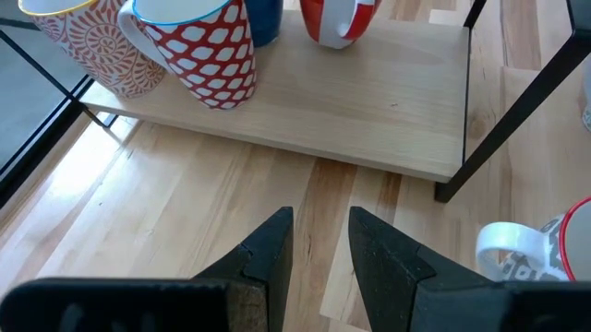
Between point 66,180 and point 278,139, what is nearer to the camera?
point 278,139

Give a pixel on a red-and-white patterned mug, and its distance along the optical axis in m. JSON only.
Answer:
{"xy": [208, 51], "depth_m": 0.234}

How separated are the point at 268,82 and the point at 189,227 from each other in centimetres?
17.0

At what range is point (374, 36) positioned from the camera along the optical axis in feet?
1.119

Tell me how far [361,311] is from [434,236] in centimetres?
9.2

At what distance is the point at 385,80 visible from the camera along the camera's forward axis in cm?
30.6

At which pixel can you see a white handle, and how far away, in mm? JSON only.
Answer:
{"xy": [337, 22], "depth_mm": 267}

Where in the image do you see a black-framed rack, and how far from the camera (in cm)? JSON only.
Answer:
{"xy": [370, 101], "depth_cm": 29.4}

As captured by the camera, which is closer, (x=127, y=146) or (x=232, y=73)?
(x=232, y=73)

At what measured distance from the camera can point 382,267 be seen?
2.96 inches

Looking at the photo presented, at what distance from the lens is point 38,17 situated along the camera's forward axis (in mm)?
237

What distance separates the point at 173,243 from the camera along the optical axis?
287mm

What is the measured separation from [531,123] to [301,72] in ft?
0.820

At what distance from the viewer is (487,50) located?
37.4 centimetres

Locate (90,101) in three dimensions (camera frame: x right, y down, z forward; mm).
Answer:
(-232, -75, 332)

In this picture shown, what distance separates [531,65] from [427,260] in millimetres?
407

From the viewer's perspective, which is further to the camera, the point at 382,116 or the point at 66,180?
the point at 66,180

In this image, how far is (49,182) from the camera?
0.340m

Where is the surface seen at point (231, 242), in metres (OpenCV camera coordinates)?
(-0.063, 0.070, 0.283)

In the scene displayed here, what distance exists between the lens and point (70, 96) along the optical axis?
1.113 ft
